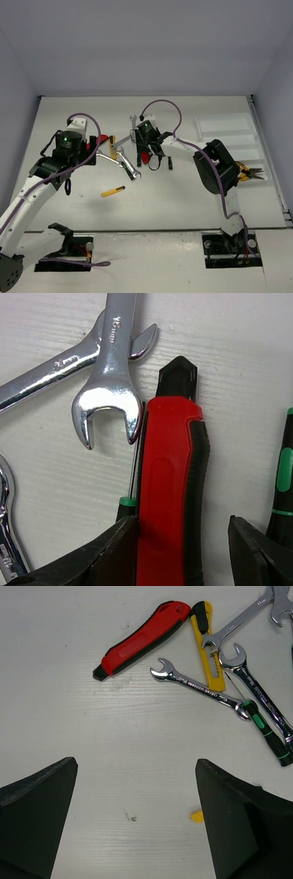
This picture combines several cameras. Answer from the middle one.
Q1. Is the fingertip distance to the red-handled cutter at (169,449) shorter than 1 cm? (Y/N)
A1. N

